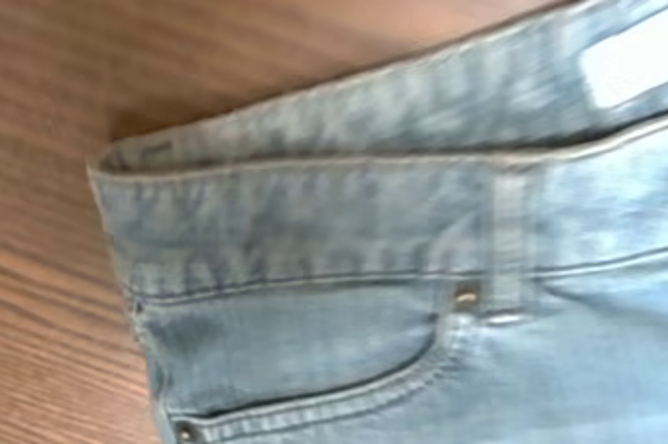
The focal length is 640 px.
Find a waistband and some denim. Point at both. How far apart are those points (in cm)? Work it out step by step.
Waistband: at (452, 166), depth ≈ 19.4 cm
Denim: at (523, 311), depth ≈ 21.2 cm
Offset in the image plane ≈ 5.2 cm
Depth offset = 21.2 − 19.4 = 1.8 cm
Straight-line distance = √(offset in the image plane² + depth offset²) = √(5.2² + 1.8²) = 5.5 cm
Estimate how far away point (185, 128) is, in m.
0.195
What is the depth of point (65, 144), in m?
0.200
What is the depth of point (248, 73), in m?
0.187
